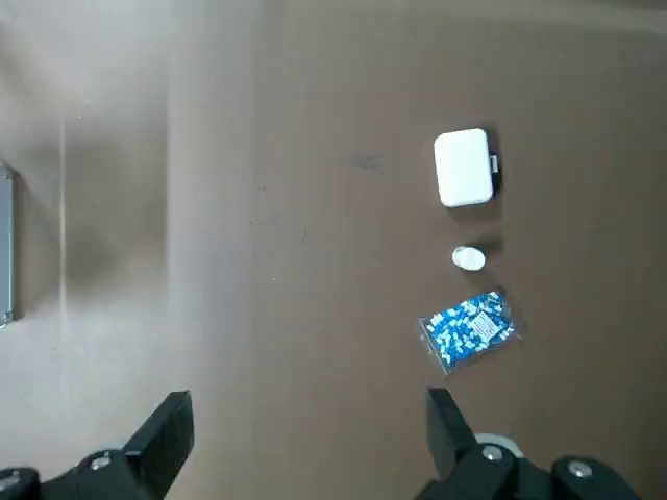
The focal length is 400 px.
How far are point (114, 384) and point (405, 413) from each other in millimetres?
470

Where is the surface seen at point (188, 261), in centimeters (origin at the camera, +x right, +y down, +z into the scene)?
(-22.8, 1.6, 62.7)

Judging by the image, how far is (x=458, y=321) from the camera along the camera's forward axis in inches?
24.66

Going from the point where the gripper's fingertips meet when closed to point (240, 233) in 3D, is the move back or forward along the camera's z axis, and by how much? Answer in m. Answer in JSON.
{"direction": "forward", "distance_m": 0.469}

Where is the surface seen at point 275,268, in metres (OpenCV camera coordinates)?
(-0.092, 0.026, 0.629)

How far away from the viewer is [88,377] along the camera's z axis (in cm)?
63.9

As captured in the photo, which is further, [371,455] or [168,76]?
[371,455]

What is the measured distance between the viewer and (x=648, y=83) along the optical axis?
2.016 feet

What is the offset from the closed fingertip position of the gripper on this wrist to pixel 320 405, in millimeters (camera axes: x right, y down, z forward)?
(-15, 193, 491)

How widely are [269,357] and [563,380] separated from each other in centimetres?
47.5

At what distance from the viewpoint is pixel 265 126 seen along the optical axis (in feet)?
2.011

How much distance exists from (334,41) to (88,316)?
572 millimetres

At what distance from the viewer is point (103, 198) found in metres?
0.618

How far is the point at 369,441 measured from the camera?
2.137 feet

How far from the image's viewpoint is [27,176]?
0.615m

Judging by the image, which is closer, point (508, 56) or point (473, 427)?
point (508, 56)

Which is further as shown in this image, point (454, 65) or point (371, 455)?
point (371, 455)

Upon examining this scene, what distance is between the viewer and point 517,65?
611mm

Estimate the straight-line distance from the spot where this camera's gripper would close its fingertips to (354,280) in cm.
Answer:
47.8

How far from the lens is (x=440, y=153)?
0.598 m

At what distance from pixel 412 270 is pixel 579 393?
0.342 m

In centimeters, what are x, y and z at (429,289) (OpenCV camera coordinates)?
(14.9, 5.9, 63.4)

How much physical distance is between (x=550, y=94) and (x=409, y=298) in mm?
382

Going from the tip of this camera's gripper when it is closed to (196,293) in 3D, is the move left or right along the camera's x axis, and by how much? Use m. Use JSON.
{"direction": "left", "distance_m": 0.208}

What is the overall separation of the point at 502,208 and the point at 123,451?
621mm
